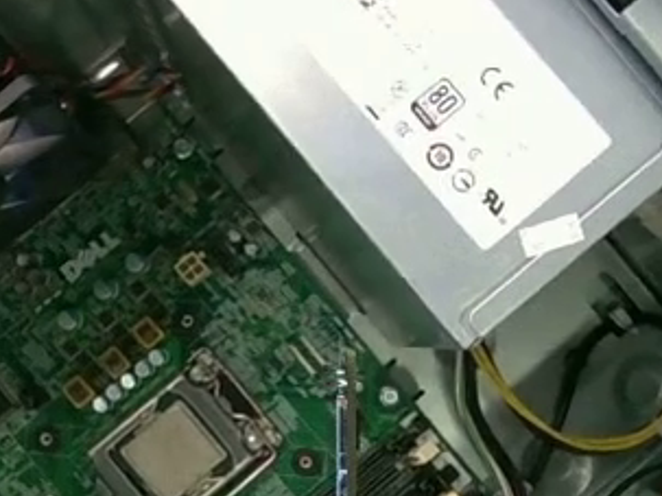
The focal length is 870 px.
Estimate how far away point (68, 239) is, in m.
0.354
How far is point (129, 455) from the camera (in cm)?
34.7
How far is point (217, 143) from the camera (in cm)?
35.6
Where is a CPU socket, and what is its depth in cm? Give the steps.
Location: (202, 438)
Opposite edges: (145, 406), (227, 495)
Size in pixels = sqrt((227 - 145)^2 + (495 - 406)^2) = 121 px
True size: about 4.8 cm
Depth = focal length * true size / size in pixels = 870 * 4.8 / 121 = 34.5 cm
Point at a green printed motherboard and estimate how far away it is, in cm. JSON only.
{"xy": [81, 464], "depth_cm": 35.2}
